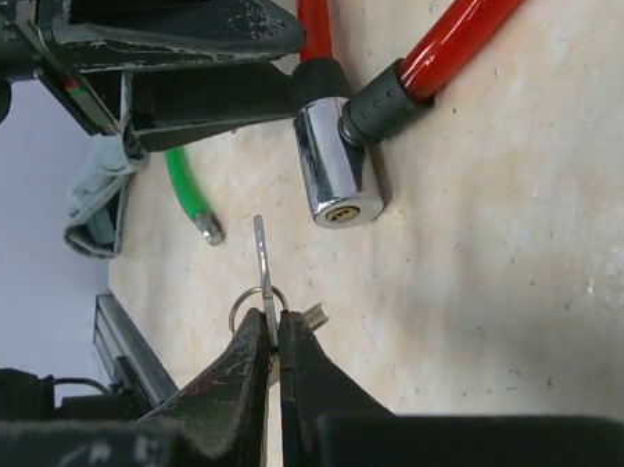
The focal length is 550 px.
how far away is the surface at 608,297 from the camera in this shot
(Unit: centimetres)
11.7
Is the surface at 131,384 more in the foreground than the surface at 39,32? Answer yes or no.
No
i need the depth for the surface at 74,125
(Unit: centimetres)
70.0
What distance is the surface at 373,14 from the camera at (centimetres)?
19.7
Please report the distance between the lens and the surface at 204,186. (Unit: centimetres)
35.8
